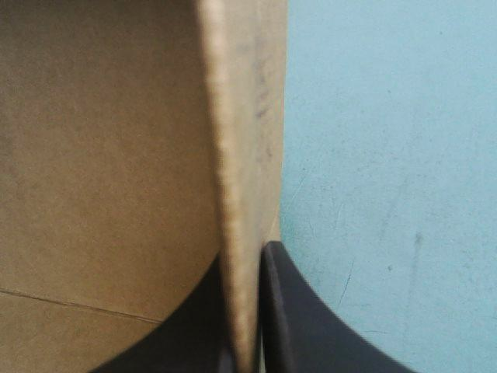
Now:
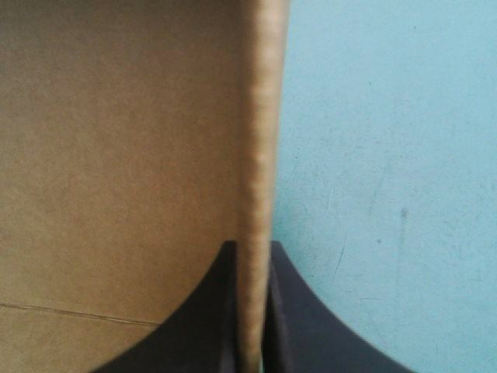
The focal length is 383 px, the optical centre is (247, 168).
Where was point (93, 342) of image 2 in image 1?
out of view
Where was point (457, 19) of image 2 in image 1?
[487, 28]
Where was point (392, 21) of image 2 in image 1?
[417, 24]
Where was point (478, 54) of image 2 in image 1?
out of view
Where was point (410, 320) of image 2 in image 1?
[419, 358]
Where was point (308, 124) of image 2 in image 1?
[319, 133]
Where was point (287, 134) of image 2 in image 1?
[295, 143]
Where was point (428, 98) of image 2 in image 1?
[451, 112]
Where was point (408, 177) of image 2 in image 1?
[425, 199]
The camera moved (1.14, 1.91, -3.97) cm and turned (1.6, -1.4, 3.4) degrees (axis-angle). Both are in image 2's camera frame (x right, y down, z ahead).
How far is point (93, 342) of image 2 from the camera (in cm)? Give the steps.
Match in image 1: out of view, so can't triangulate
Depth by eye ≈ 21.3 cm
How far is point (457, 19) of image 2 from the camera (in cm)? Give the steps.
Match in image 1: (487, 28)
Lens distortion: small
Corrected for the turn = (487, 28) rotated by (-1.6, 1.4, -3.4) degrees = (489, 24)
Parallax in x = 489 - 457 = 32 px
Pixels from centre = 489 - 247 = 242 px
Depth = (focal length * move right - pixels from centre * move ahead) / parallax = (383 * 1.14 - 242 * (-3.97)) / 32 = (436.62 - (-960.74)) / 32 = 1397.36 / 32 = 43.7 cm
